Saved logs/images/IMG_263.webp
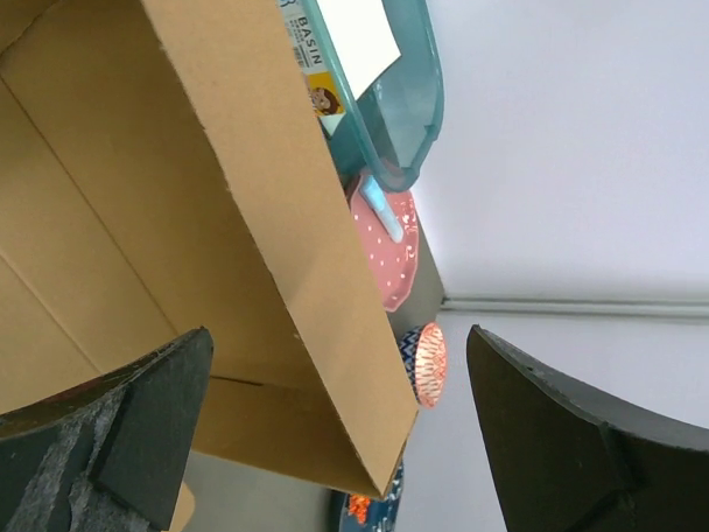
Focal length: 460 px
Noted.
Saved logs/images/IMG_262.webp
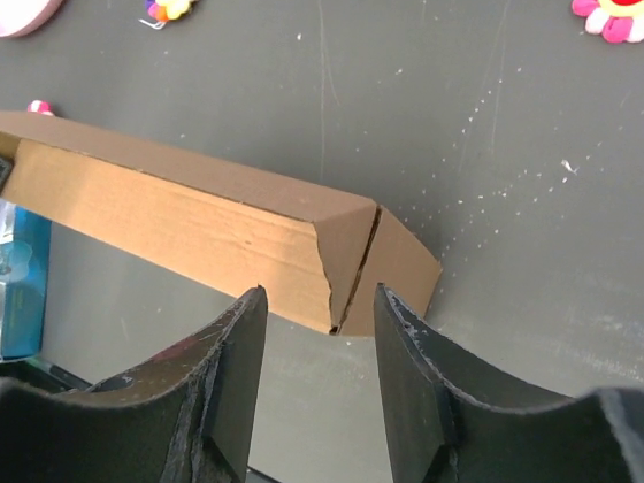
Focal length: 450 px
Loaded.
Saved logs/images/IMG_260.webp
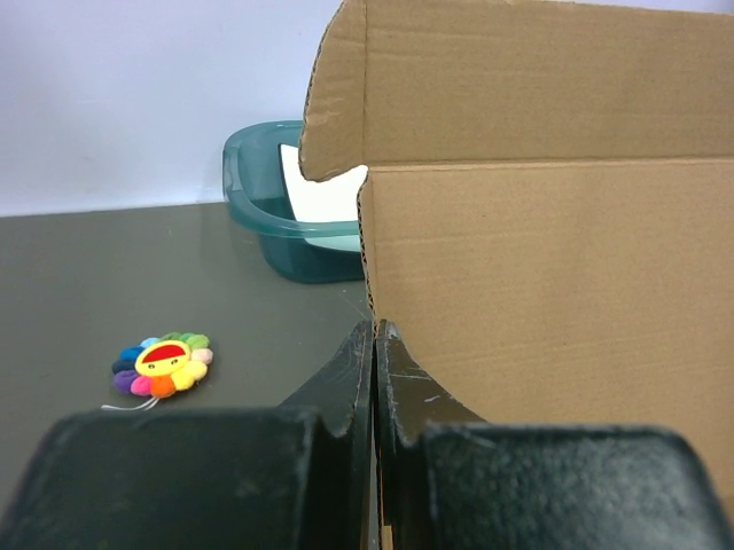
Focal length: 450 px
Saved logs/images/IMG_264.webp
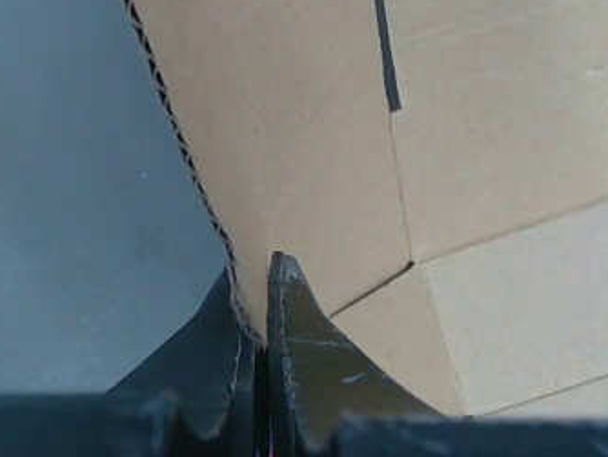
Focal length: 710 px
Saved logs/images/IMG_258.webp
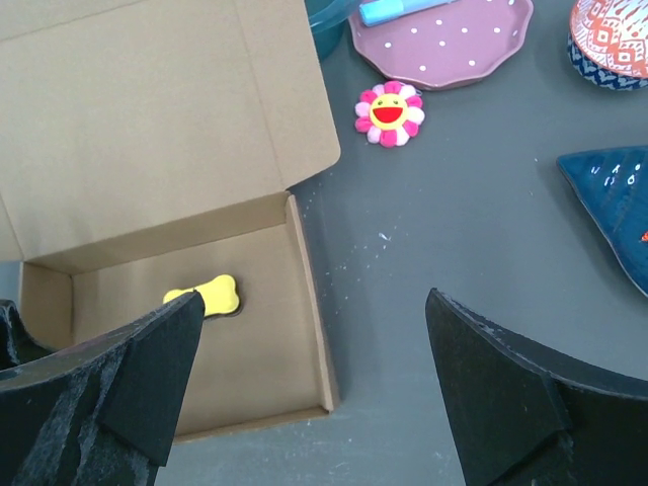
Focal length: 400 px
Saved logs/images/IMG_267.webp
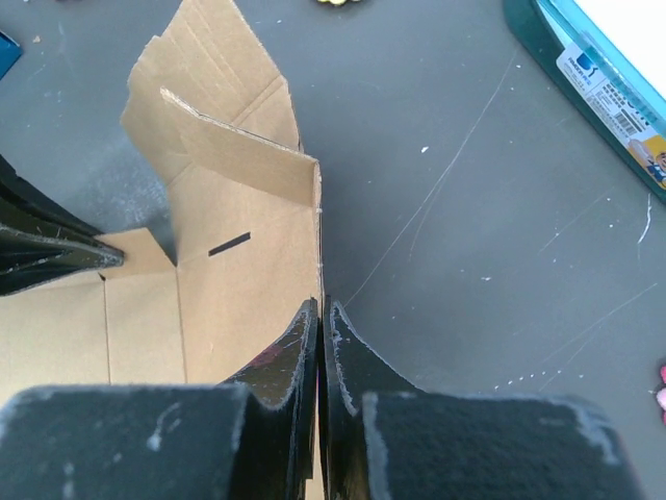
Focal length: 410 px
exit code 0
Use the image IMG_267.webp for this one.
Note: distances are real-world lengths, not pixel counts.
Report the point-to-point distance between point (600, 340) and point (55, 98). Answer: 48.6 centimetres
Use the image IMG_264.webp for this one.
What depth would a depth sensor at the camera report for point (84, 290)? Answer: 26.0 centimetres
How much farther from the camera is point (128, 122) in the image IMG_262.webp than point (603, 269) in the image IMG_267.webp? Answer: 20.8 centimetres
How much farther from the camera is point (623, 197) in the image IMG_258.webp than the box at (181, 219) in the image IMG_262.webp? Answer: 13.6 centimetres
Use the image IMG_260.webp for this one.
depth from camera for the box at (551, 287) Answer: 20.0 centimetres
